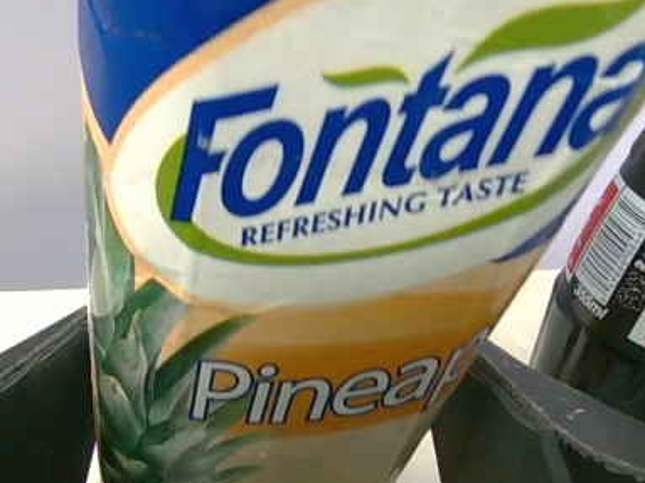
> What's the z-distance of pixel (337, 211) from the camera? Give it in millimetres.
68 millimetres
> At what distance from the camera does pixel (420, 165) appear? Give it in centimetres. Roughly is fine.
7 centimetres
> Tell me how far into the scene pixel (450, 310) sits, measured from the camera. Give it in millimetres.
81 millimetres
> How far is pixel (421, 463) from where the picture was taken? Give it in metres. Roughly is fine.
0.27 metres
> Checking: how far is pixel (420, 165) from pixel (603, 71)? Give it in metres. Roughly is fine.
0.02 metres
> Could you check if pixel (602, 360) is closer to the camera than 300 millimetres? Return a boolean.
True
